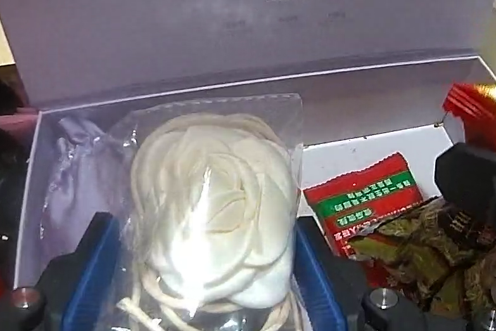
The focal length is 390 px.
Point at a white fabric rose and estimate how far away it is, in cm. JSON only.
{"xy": [214, 189], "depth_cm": 10.2}
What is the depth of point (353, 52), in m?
0.15
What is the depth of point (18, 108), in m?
0.19
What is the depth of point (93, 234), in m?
0.10
